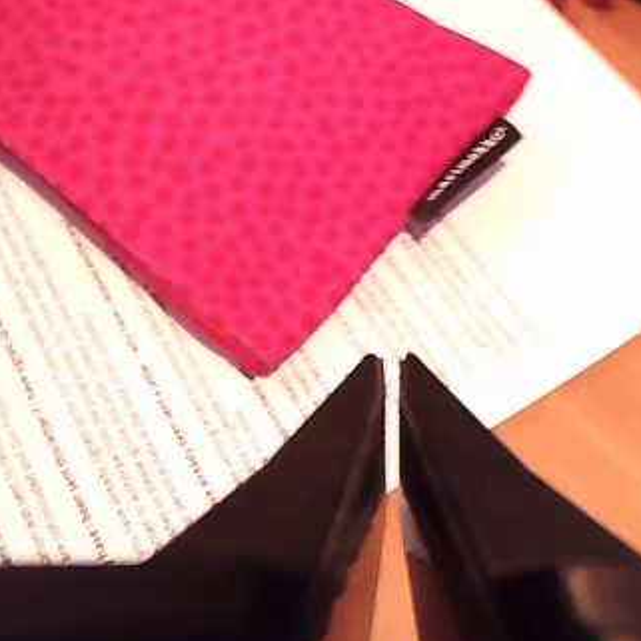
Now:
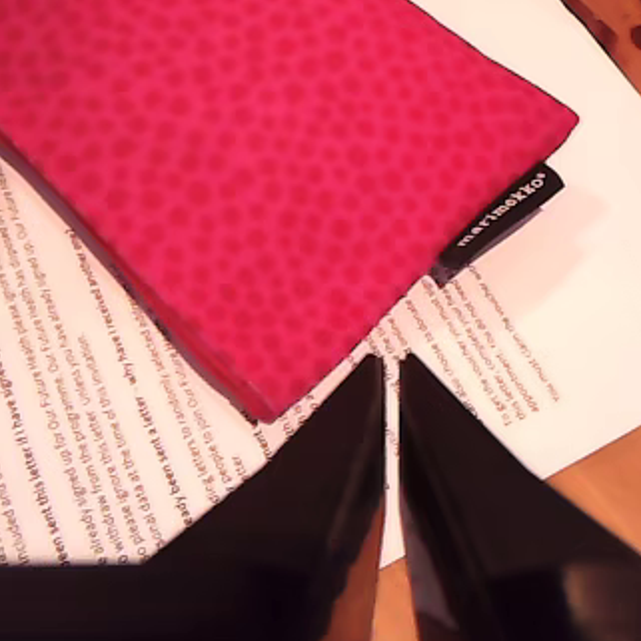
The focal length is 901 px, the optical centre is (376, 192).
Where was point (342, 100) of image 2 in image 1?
[306, 75]
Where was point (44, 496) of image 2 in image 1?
[62, 458]
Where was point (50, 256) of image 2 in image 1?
[48, 244]
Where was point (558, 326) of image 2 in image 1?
[529, 267]
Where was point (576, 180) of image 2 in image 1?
[533, 131]
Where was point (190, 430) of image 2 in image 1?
[193, 389]
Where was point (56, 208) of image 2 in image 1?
[49, 200]
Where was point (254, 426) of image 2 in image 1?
[252, 381]
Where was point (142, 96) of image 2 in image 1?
[119, 88]
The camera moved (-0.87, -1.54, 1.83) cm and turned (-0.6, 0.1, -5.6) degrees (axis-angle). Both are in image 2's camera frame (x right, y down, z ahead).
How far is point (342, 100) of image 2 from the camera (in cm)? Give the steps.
Match in image 1: (306, 75)
Lens distortion: small
Corrected for the turn = (306, 75) rotated by (0.6, -0.1, 5.6) degrees = (317, 59)
Disparity in y = 59 - 100 = -41 px
Pixels from centre = 59 - 192 = -133 px
Depth = (focal length · move down - pixels from centre · move ahead) / disparity = (901 · (-1.54) - (-133) · 1.83) / (-41) = (-1387.54 - (-243.39)) / (-41) = -1144.15 / (-41) = 27.9 cm
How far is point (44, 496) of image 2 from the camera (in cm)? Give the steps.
Match in image 1: (62, 458)
Lens distortion: small
Corrected for the turn = (62, 458) rotated by (0.6, -0.1, 5.6) degrees = (37, 416)
Disparity in y = 416 - 496 = -80 px
Pixels from centre = 416 - 192 = 224 px
Depth = (focal length · move down - pixels from centre · move ahead) / disparity = (901 · (-1.54) - 224 · 1.83) / (-80) = (-1387.54 - 409.92) / (-80) = -1797.46 / (-80) = 22.5 cm
